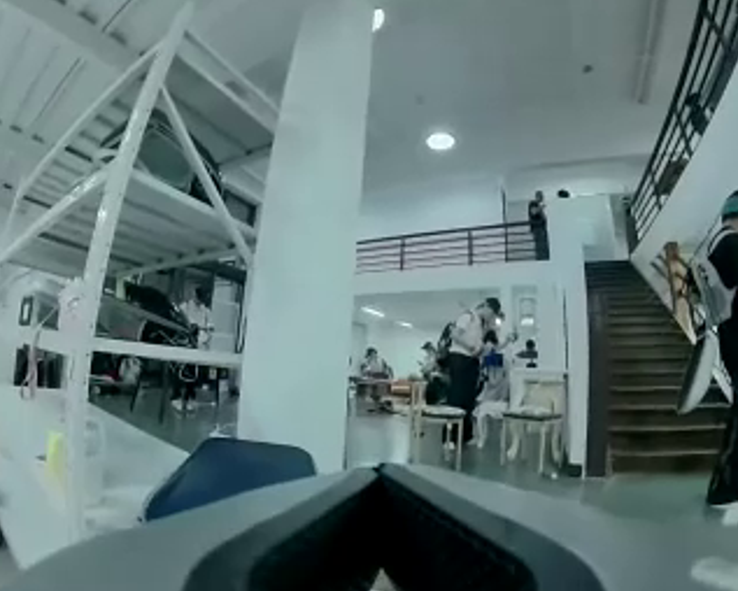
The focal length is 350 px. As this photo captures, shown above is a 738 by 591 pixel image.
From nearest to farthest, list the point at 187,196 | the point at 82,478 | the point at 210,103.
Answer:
1. the point at 82,478
2. the point at 187,196
3. the point at 210,103

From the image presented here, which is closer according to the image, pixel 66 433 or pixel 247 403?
pixel 66 433

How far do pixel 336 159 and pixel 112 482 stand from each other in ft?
4.097

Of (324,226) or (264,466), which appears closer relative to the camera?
(264,466)

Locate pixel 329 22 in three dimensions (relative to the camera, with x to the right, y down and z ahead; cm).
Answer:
(-16.0, -113.1, 123.2)

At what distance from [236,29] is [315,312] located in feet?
6.406

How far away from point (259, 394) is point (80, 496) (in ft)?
1.739

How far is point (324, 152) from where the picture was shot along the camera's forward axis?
113.8cm

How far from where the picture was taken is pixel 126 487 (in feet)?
2.591

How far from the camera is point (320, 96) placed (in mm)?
1139

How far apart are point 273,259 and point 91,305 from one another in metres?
0.495

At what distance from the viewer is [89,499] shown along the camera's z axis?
667 millimetres

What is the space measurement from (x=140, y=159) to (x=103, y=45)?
1863mm

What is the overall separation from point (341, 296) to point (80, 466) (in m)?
0.853

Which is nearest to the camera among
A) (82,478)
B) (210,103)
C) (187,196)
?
(82,478)

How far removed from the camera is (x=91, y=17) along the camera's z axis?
5.019ft

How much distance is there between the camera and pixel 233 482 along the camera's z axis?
713mm

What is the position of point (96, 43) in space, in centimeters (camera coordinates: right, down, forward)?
(-175.9, -164.8, 163.6)

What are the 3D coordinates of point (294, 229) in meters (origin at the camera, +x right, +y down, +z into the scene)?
(-0.221, -0.198, 1.020)

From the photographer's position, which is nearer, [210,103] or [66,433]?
[66,433]

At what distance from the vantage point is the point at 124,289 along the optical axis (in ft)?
3.906

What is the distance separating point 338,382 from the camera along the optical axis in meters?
1.073

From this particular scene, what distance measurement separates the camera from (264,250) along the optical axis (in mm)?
1003
